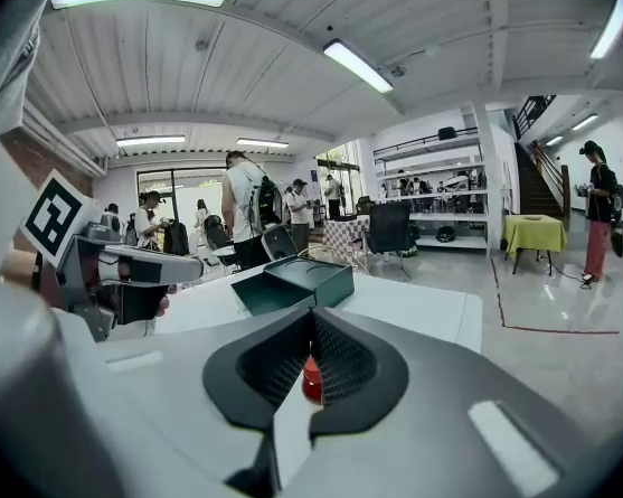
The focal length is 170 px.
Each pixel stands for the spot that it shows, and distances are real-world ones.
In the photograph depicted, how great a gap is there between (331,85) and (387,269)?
288.1 cm

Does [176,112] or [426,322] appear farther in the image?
[176,112]

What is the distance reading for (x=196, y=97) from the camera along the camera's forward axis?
5.193 ft

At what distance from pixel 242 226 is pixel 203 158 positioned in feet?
12.384

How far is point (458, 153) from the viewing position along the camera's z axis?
14.757 feet

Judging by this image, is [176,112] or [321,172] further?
[321,172]

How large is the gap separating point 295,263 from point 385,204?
1538 millimetres

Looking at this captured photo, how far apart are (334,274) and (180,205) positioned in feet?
16.569

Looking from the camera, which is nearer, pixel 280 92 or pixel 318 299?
pixel 318 299

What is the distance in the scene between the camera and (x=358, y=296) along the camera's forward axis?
1.419ft

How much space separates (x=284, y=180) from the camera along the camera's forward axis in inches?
192.13

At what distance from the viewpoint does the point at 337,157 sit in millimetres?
4855

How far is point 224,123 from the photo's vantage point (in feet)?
7.392

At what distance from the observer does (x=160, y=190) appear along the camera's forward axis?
3375 mm

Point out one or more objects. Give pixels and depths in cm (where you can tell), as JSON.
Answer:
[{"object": "box", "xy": [294, 284], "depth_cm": 41.6}, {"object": "bottle", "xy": [310, 376]}]

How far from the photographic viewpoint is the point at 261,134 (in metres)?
3.314

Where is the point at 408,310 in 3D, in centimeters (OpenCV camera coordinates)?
(21.3, 14.0, 33.8)

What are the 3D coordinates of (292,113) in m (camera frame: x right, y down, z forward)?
(-0.372, -2.531, 2.580)
